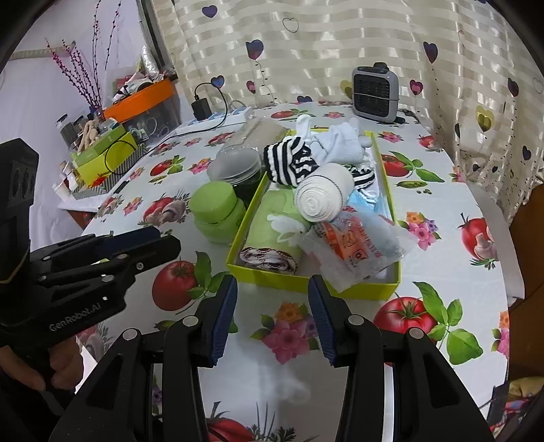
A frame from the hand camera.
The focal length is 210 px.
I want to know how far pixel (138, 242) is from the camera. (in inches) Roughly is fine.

Roughly 6 inches.

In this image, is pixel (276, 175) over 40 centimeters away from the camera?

No.

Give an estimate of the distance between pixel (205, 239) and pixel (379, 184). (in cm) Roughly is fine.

Roughly 23 centimeters.

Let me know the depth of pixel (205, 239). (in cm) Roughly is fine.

Roughly 26 centimeters.

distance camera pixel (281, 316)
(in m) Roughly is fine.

Roughly 0.17 meters.

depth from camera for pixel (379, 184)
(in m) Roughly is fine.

Roughly 0.24 meters.

